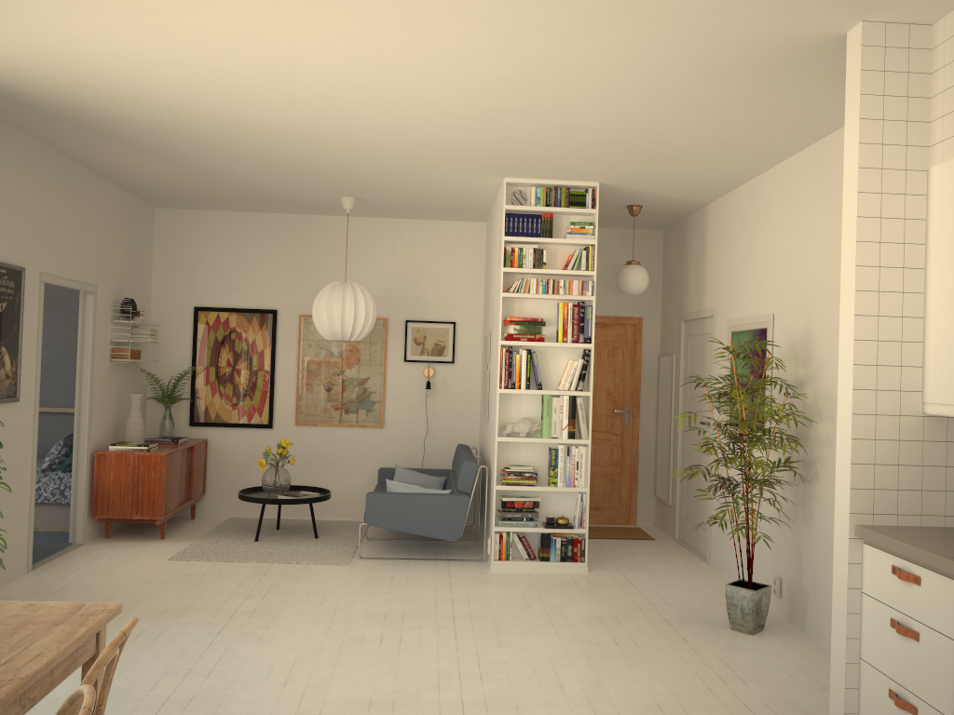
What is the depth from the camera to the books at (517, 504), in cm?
619.1
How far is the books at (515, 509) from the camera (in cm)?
618.7
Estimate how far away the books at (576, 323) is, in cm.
624.1
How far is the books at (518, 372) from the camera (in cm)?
620.0
